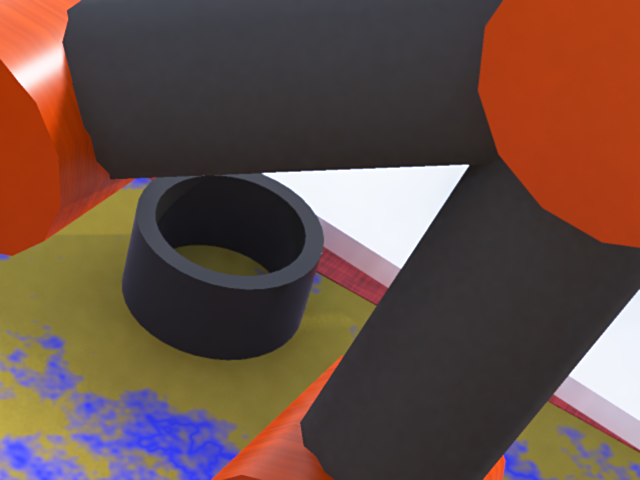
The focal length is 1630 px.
Has the spot at pixel (358, 345) got more than 96 centimetres of space between it and the camera? Return a boolean.
Answer:
False
Has the spot at pixel (397, 249) got more than 200 centimetres of space between it and the camera? Return a boolean.
Answer:
False
Has the spot at pixel (231, 164) got more than 20 centimetres of space between it and the camera? Return a boolean.
Answer:
True
Has the spot at pixel (306, 82) got more than 100 centimetres of space between it and the camera? Return a boolean.
Answer:
False
Has the spot at pixel (612, 351) got more than 37 centimetres of space between it and the camera? Return a boolean.
Answer:
True
Has the spot at pixel (347, 55) got more than 20 centimetres of space between it and the camera? Return a boolean.
Answer:
True
Straight-line distance, the spot at pixel (397, 249) to the spot at pixel (358, 345)?
Answer:
33.1 centimetres.
Is the separation between the spot at pixel (514, 464) and the camera under 39 centimetres? Return a boolean.
Answer:
False
